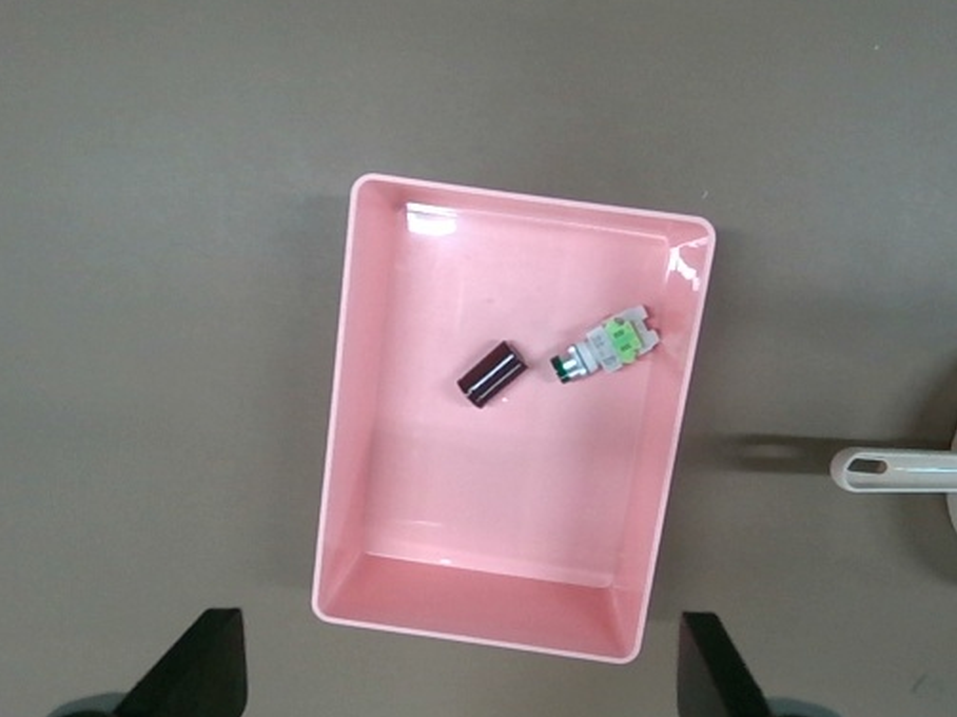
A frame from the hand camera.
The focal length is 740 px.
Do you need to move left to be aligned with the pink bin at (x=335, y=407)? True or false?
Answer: true
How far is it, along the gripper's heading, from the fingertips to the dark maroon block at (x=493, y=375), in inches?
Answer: 16 inches
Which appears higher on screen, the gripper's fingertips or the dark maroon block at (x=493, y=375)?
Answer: the dark maroon block at (x=493, y=375)
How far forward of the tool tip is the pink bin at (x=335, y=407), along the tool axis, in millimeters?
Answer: 348 millimeters
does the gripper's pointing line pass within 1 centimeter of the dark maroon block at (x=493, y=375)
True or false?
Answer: false
